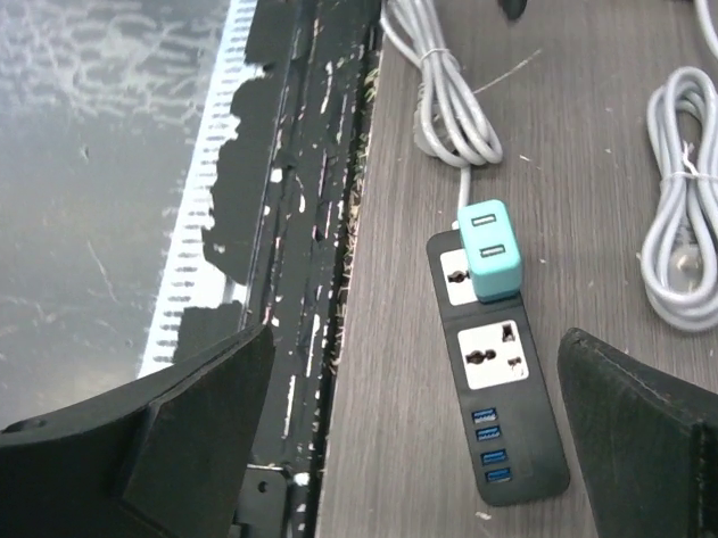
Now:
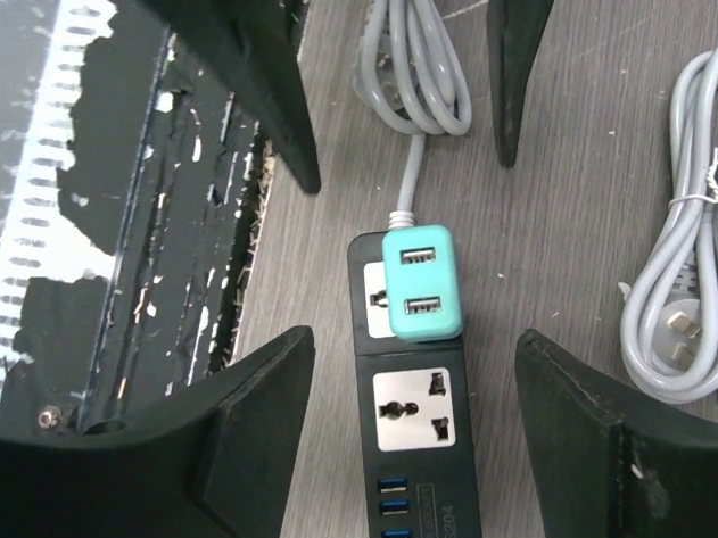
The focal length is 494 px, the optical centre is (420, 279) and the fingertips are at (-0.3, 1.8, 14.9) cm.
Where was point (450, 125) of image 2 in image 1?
[489, 155]
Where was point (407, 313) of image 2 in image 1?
[481, 259]
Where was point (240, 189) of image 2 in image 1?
[336, 226]
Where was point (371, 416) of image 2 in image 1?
[460, 364]
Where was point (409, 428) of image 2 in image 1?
[491, 369]
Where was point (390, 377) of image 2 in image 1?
[471, 332]
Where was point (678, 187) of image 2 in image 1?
[664, 172]
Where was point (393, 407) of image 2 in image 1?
[476, 355]
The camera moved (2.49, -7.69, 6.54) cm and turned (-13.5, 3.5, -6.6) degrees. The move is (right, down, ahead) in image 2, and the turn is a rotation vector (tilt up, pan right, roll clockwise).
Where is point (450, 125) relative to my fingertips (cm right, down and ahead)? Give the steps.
Same point in image 1: (489, 155)
Lens distortion: small
With the camera's turn undone = (489, 155) rotated by (13.5, -3.5, 6.6) degrees = (485, 31)
Parallax in y = 31 - 125 = -94 px
Pixels from centre = 31 - 279 = -248 px
Depth = (focal length × move down - pixels from centre × move ahead) / parallax = (494 × (-7.69) - (-248) × 6.54) / (-94) = (-3798.86 - (-1621.92)) / (-94) = -2176.94 / (-94) = 23.2 cm
Right of the camera = (x - centre x) × depth / focal length = (450 - 420) × 23.2 / 494 = 1.4 cm
Down from the camera = (y - centre y) × depth / focal length = (125 - 279) × 23.2 / 494 = -7.2 cm
Offset = (right, down, depth) - fingertips = (1.4, -7.2, 23.2) - (-0.3, 1.8, 14.9) = (1.7, -9.0, 8.3) cm
Is that point where the fingertips would close? no
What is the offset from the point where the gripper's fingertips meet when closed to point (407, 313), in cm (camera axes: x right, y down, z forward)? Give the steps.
Same point in image 1: (481, 259)
Lens distortion: small
With the camera's turn undone = (481, 259) rotated by (13.5, -3.5, 6.6) degrees = (461, 146)
Parallax in y = 146 - 313 = -167 px
Pixels from centre = 146 - 279 = -133 px
Depth = (focal length × move down - pixels from centre × move ahead) / parallax = (494 × (-7.69) - (-133) × 6.54) / (-167) = (-3798.86 - (-869.82)) / (-167) = -2929.04 / (-167) = 17.5 cm
Right of the camera = (x - centre x) × depth / focal length = (407 - 420) × 17.5 / 494 = -0.5 cm
Down from the camera = (y - centre y) × depth / focal length = (313 - 279) × 17.5 / 494 = 1.2 cm
Offset = (right, down, depth) - fingertips = (-0.5, 1.2, 17.5) - (-0.3, 1.8, 14.9) = (-0.2, -0.6, 2.6) cm
Is that point where the fingertips would close? no
